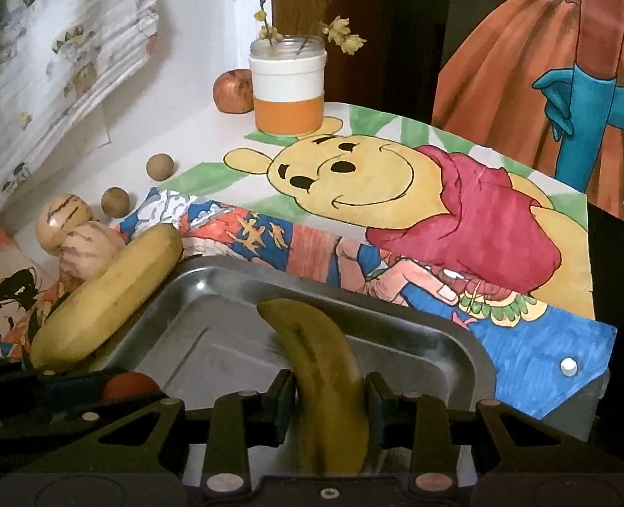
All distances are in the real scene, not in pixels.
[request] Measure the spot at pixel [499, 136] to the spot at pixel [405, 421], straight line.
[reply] Approximately 23.2 inches
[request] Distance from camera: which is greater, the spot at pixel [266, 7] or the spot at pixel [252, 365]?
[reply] The spot at pixel [266, 7]
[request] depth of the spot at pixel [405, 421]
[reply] Approximately 3.5 inches
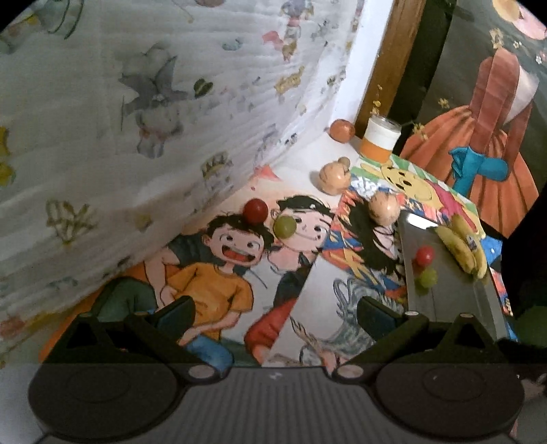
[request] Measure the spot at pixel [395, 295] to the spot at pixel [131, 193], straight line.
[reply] Approximately 11.0 inches
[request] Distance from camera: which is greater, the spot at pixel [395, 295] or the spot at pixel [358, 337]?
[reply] The spot at pixel [395, 295]
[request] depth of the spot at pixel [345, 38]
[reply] Approximately 12.9 inches
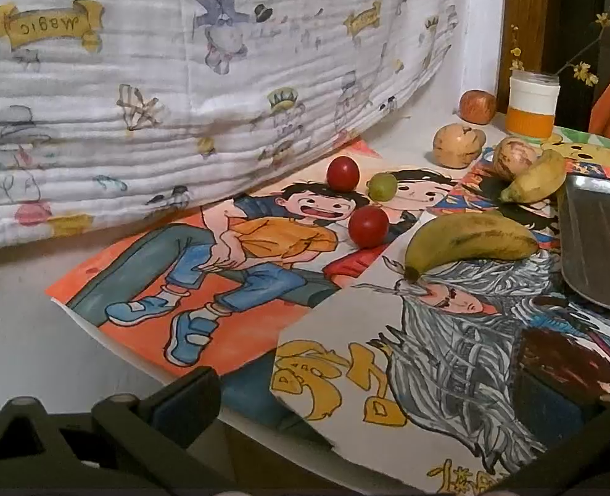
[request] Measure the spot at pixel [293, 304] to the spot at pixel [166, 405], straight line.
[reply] Approximately 5.9 inches
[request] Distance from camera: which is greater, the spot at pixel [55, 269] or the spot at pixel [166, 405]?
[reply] The spot at pixel [55, 269]
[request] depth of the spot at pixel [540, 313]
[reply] Approximately 9.4 inches
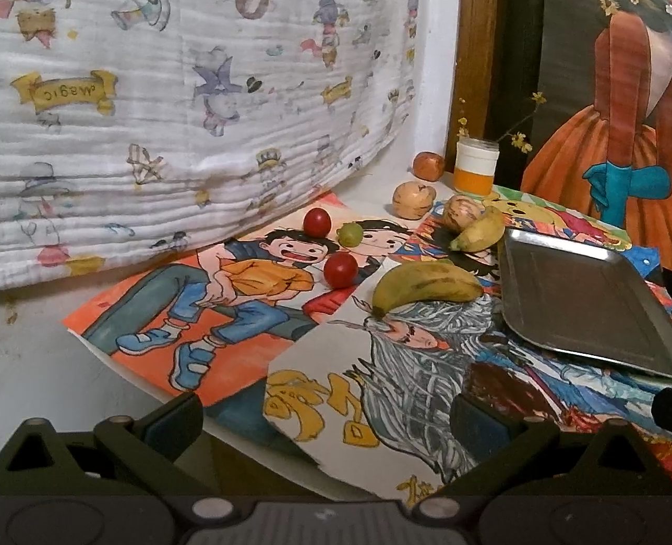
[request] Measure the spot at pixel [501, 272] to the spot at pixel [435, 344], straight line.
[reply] Approximately 5.7 inches
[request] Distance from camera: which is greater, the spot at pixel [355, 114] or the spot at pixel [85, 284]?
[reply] The spot at pixel [355, 114]
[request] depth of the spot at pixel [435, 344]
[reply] Approximately 10.2 inches
